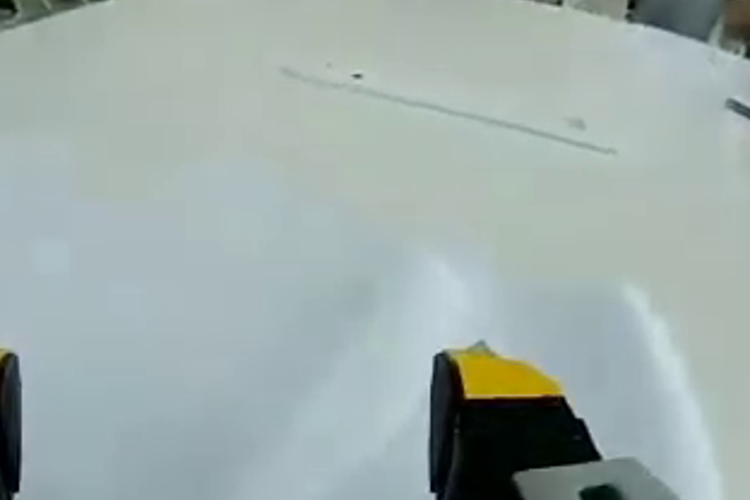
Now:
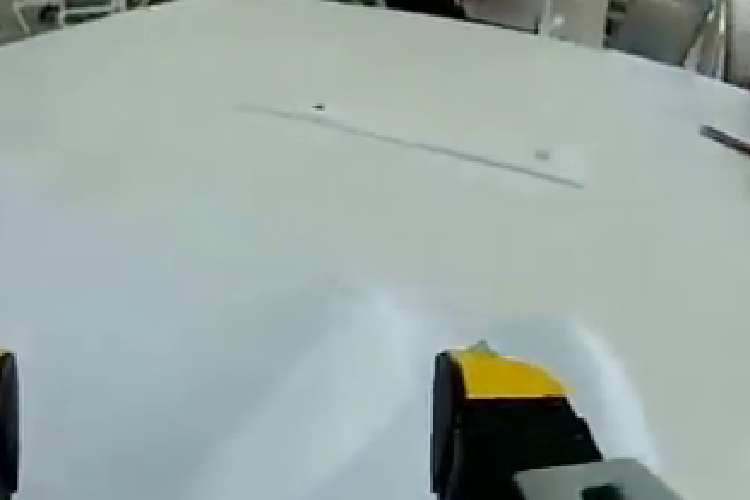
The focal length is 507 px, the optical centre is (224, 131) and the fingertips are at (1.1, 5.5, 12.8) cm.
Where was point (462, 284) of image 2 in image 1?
[506, 255]
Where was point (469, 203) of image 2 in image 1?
[514, 167]
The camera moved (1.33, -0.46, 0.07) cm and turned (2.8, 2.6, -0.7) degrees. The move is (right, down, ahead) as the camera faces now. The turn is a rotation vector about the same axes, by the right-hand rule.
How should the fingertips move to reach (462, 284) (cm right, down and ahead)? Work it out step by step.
Match in image 1: (506, 255)
Lens distortion: too large to triangulate
Depth: about 22.2 cm
Right of the camera: about 11.7 cm
Down from the camera: about 7.6 cm
From the fingertips = (right, down, depth) - fingertips = (11.7, 7.6, 22.2) - (1.1, 5.5, 12.8) = (10.6, 2.1, 9.4) cm
Between the fingers? no
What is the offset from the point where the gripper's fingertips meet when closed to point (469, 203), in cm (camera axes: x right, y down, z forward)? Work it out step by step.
Match in image 1: (514, 167)
Lens distortion: too large to triangulate
Depth: about 29.3 cm
Right of the camera: about 15.6 cm
Down from the camera: about 4.6 cm
From the fingertips = (right, down, depth) - fingertips = (15.6, 4.6, 29.3) - (1.1, 5.5, 12.8) = (14.5, -0.9, 16.5) cm
Between the fingers? no
